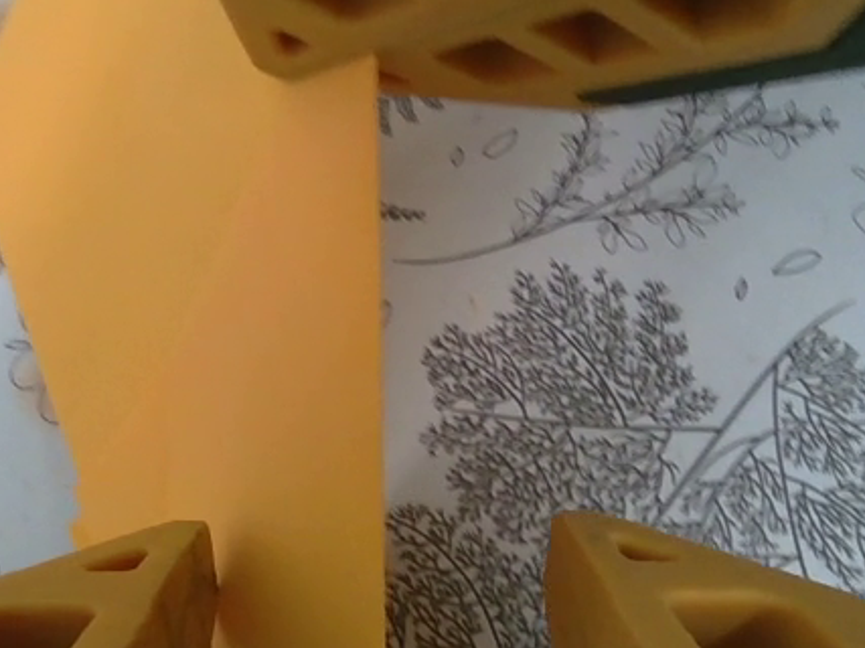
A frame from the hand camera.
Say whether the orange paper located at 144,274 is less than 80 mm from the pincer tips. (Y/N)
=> Y.
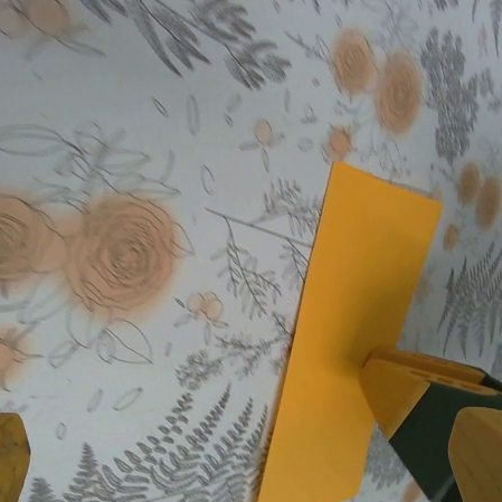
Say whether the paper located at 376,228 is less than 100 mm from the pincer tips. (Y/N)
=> N.
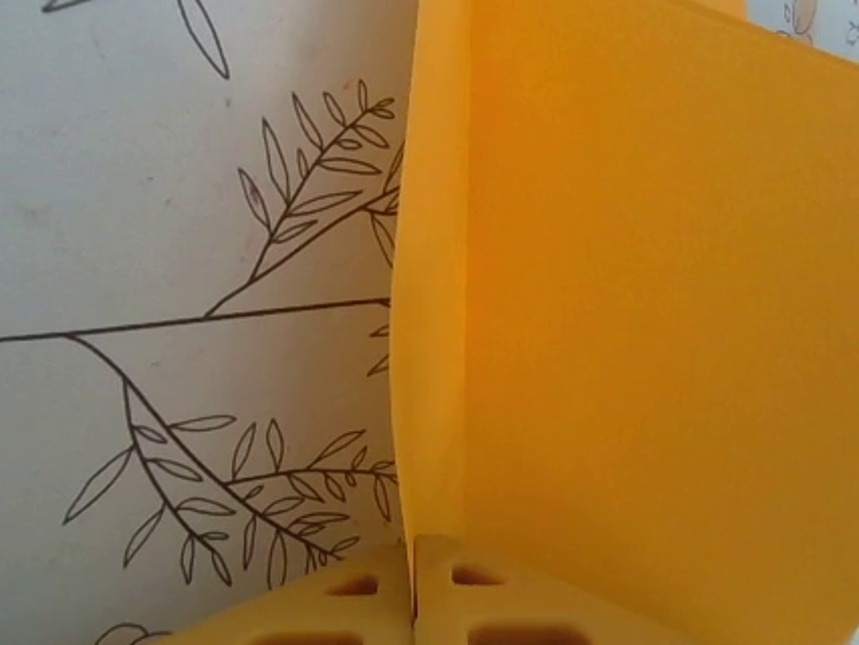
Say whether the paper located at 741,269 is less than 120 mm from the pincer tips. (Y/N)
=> Y.
